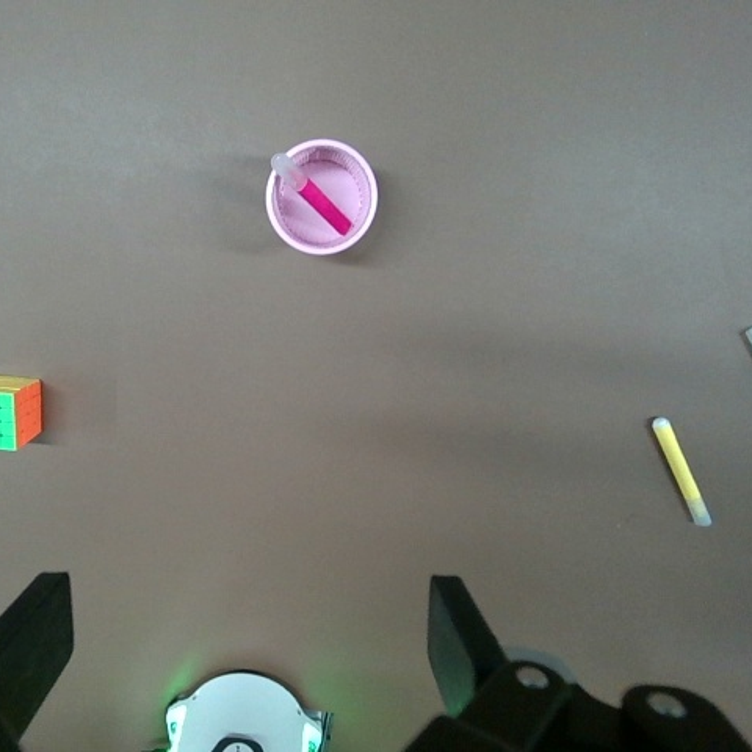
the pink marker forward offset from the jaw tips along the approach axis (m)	0.324
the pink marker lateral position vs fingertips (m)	0.008 right
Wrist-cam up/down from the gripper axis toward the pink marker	up
